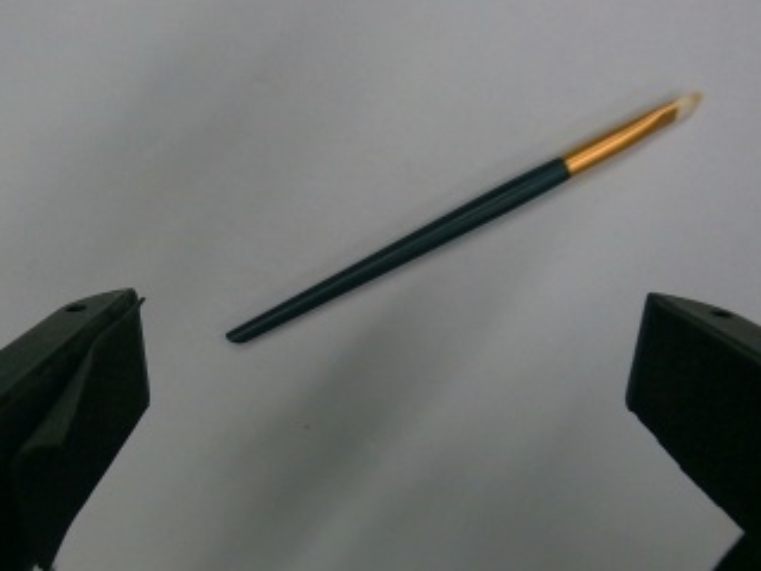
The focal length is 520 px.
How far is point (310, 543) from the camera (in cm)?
15.7
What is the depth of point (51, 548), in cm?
6.5
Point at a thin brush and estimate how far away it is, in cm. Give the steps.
Location: (453, 224)
Edge pixels: (226, 337), (698, 101)
Apparent span = √((698 - 226)² + (337 - 101)²) = 528 px
Real span ≈ 15.6 cm
Depth = focal length · real span / apparent span = 520 · 15.6 / 528 = 15.4 cm
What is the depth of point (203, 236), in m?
0.153
